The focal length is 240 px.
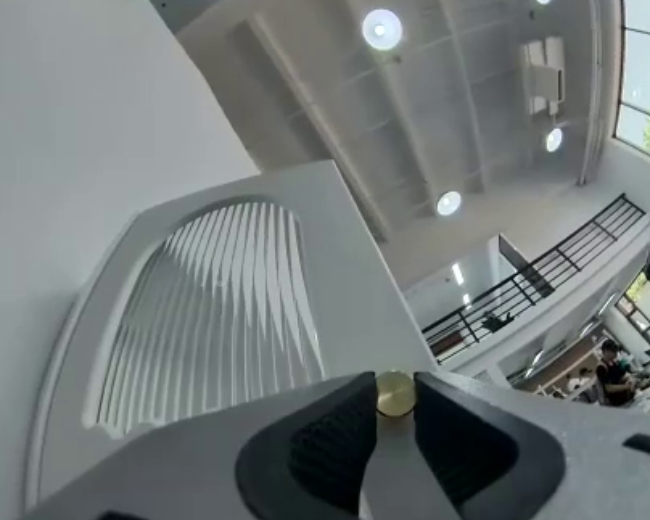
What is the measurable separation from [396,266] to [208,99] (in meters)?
5.50

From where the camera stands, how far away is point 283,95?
3.77m

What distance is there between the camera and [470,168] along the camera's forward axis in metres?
4.82

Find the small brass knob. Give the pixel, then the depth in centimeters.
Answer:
(394, 396), 9.8 centimeters

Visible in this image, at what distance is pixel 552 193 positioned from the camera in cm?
443.6

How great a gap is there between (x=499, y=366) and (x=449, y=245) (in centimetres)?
317.6

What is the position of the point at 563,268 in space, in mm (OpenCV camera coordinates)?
(4852, 193, 3488)

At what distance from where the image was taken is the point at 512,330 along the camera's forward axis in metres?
3.43

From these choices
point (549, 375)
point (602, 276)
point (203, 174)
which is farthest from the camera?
point (549, 375)

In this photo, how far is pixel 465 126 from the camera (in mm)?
4136

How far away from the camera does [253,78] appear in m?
3.53

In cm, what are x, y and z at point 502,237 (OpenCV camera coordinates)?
(440.9, -57.7, 502.3)

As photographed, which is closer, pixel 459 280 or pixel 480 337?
pixel 480 337

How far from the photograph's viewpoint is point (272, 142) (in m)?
4.31

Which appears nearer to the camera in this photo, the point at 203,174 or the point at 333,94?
the point at 203,174

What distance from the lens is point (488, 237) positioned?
17.122ft

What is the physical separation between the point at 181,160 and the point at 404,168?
191.39 inches

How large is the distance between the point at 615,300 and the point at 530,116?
16.913ft
